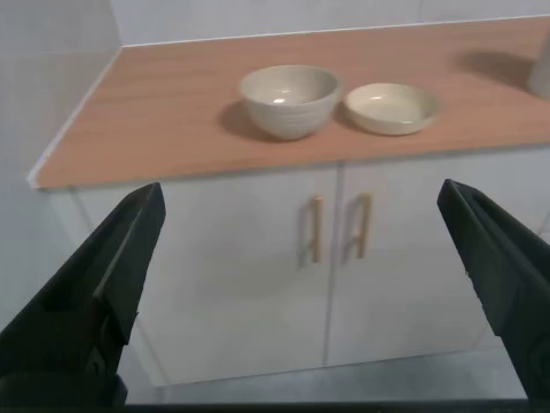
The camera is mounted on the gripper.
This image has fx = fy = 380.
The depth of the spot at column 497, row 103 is 609 millimeters.
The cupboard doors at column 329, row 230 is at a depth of 566 millimeters.
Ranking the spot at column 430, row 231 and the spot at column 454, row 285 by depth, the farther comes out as the spot at column 454, row 285.
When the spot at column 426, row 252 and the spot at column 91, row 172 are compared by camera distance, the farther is the spot at column 426, row 252.
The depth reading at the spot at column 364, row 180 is 512 millimeters.
